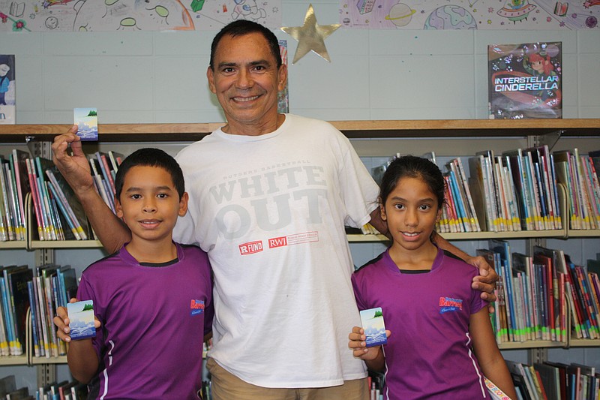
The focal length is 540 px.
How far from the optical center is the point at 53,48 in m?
3.01

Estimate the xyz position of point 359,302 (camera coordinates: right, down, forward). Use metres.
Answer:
(0.20, 0.35, 1.84)

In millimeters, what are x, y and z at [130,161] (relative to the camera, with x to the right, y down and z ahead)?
(-587, -133, 1866)

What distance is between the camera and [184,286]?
175 cm

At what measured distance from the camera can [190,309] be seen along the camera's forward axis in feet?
5.69

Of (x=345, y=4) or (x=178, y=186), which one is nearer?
(x=178, y=186)

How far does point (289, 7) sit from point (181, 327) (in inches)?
79.6

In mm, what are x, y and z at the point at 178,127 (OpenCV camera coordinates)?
(-573, -339, 2531)

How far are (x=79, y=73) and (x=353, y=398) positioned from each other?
2.33m

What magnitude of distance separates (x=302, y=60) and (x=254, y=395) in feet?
6.49

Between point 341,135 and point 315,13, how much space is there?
1.38m

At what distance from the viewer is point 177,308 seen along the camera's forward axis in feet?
5.60

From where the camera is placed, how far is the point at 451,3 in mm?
3094

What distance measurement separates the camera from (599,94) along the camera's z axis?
314 cm

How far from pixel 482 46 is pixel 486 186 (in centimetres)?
92

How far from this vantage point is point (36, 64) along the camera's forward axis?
3002 millimetres

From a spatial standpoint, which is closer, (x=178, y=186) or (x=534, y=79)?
(x=178, y=186)

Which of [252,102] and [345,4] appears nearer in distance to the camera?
[252,102]

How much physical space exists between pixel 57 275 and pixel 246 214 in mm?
1391

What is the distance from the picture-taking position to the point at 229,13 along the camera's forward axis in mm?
3023

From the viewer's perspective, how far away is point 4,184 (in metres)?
2.57
